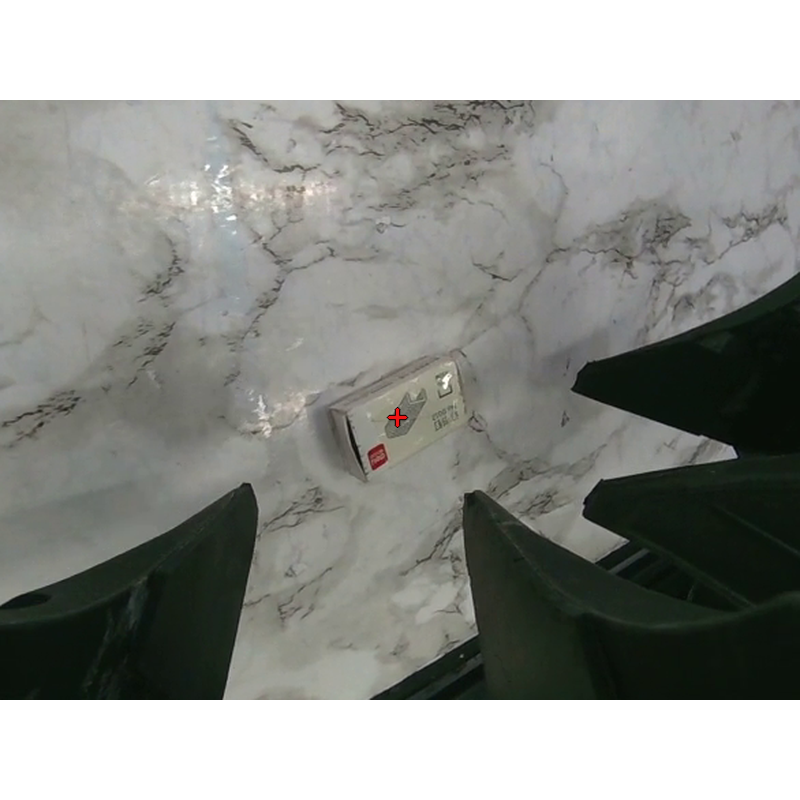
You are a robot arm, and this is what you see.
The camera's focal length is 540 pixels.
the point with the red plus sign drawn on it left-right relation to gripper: right
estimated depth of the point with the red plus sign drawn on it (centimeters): 20.9
